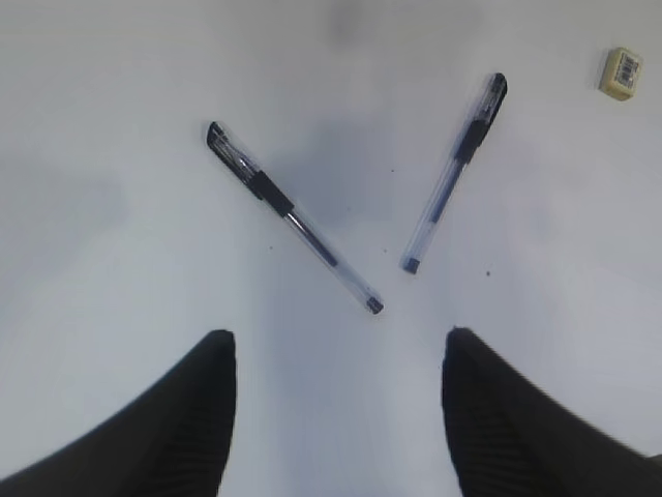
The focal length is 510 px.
What's your best estimate of how long the eraser at pixel [621, 71] is? Use mm. Leave out the unit.
=> 34
